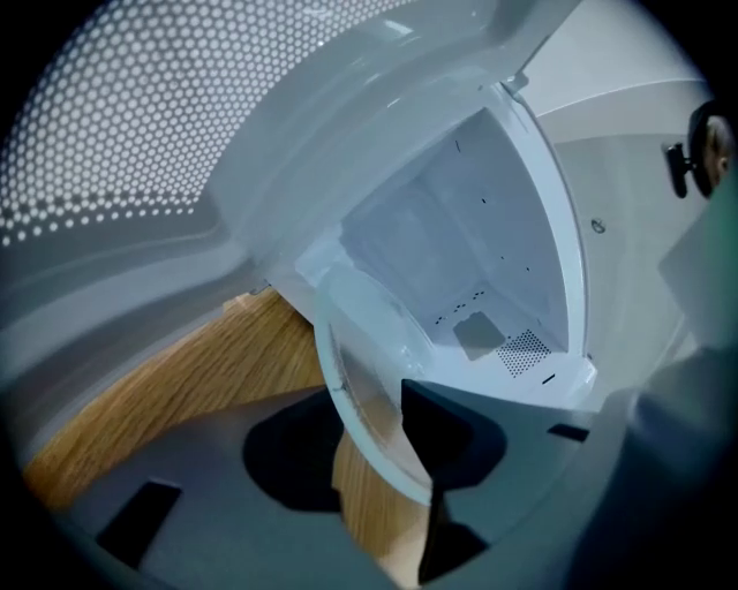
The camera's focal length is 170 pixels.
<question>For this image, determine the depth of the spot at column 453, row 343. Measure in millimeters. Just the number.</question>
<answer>296</answer>
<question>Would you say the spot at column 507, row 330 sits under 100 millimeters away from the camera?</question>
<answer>no</answer>
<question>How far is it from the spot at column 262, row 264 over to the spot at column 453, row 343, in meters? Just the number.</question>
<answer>0.317</answer>
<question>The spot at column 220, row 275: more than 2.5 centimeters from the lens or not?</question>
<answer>yes</answer>
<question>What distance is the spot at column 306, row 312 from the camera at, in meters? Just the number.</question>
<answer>0.134</answer>
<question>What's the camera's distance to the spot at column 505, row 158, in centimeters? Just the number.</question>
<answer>8.4</answer>
